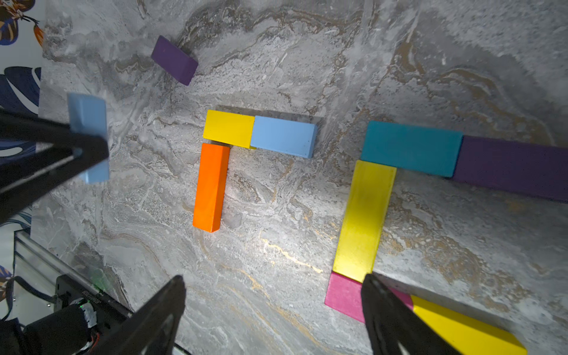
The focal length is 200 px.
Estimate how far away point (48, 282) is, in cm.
37.9
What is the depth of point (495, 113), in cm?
14.1
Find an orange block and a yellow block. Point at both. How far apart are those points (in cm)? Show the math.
Orange block: at (214, 163), depth ~ 21.6 cm
Yellow block: at (373, 176), depth ~ 15.5 cm
Gap across the image ~ 14.4 cm
Depth gap = 21.6 - 15.5 = 6.1 cm
Distance = sqrt(gap across the image**2 + depth gap**2) = sqrt(14.4**2 + 6.1**2) = 15.6 cm
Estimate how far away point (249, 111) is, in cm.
21.5
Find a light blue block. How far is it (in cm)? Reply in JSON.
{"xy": [87, 107], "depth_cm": 15.4}
